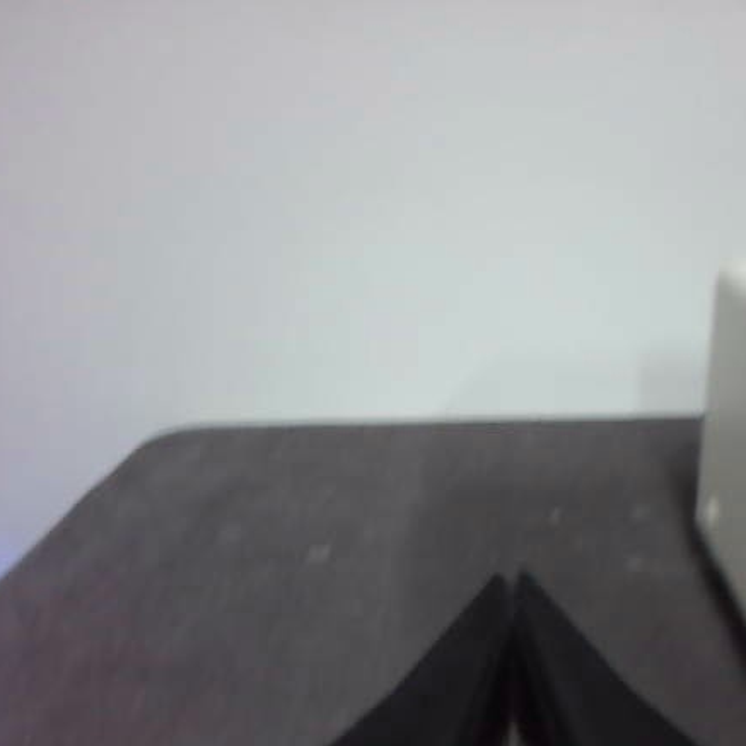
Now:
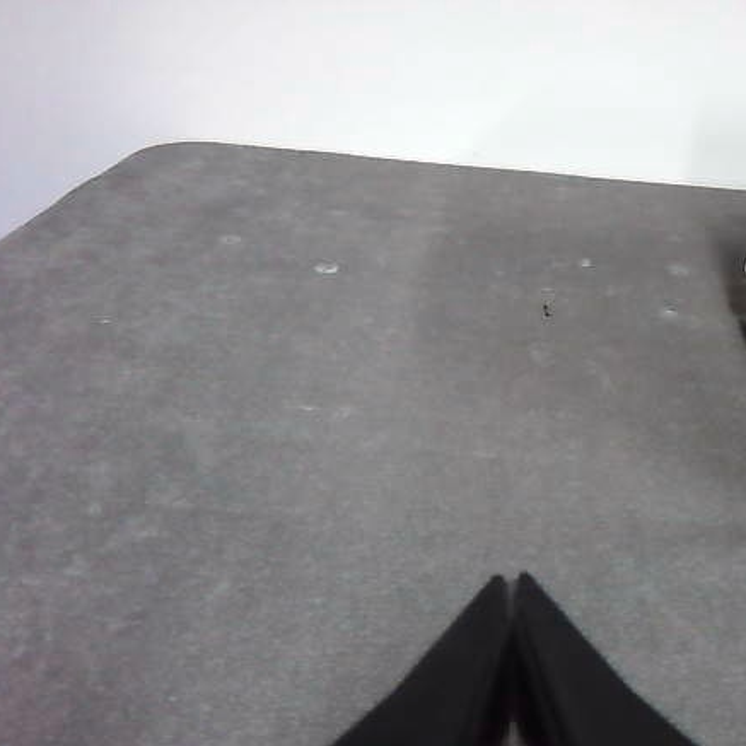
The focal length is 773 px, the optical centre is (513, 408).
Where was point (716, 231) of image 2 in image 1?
[669, 462]
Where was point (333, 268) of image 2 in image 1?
[325, 552]
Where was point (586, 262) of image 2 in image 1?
[555, 514]
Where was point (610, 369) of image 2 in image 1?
hidden
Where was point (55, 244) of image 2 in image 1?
[69, 561]
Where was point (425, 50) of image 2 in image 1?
[395, 332]
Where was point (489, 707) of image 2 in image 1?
on the gripper
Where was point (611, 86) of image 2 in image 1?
[561, 344]
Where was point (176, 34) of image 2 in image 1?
[175, 342]
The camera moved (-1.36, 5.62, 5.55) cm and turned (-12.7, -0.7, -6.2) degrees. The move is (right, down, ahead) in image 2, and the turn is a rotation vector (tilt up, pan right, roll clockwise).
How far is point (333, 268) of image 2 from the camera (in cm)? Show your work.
Match in image 1: (325, 552)
Lens distortion: small
Without the rotation = (325, 552) rotated by (12.7, 0.7, 6.2) degrees = (332, 359)
Shift in y = 359 − 268 = 91 px
Pixels from centre = 359 − 408 = -49 px
Depth = (focal length × move down − pixels from centre × move ahead) ÷ shift = (773 × 5.62 − (-49) × 5.55) ÷ 91 = (4344.26 − (-271.95)) ÷ 91 = 4616.21 ÷ 91 = 50.7 cm
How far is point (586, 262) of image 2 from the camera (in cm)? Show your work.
Match in image 1: (555, 514)
Lens distortion: small
Without the rotation = (555, 514) rotated by (12.7, 0.7, 6.2) degrees = (562, 347)
Shift in y = 347 − 262 = 85 px
Pixels from centre = 347 − 408 = -61 px
Depth = (focal length × move down − pixels from centre × move ahead) ÷ shift = (773 × 5.62 − (-61) × 5.55) ÷ 85 = (4344.26 − (-338.55)) ÷ 85 = 4682.81 ÷ 85 = 55.1 cm
